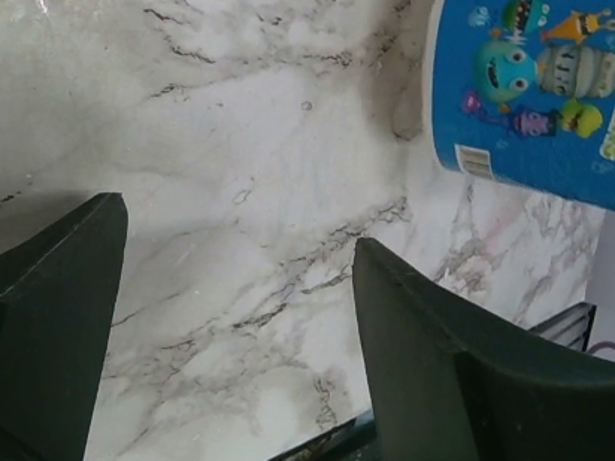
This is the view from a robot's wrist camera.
If the camera panned left, would the barcode's distance from the centre of the view grow?
(A) yes (B) no
Answer: (A) yes
If the image is split into two equal columns numbered 0 and 1 from the left, which holds the blue-printed paper towel roll, column 0 or column 1?
(A) column 0 (B) column 1
Answer: (B) column 1
If the barcode is towed to the right on screen, is it being pulled toward the blue-printed paper towel roll?
(A) yes (B) no
Answer: (A) yes
If you convert top-origin pixel y to y-up coordinates using y' = height - y, which has the smaller y', the blue-printed paper towel roll or the barcode?
(A) the barcode (B) the blue-printed paper towel roll
Answer: (A) the barcode
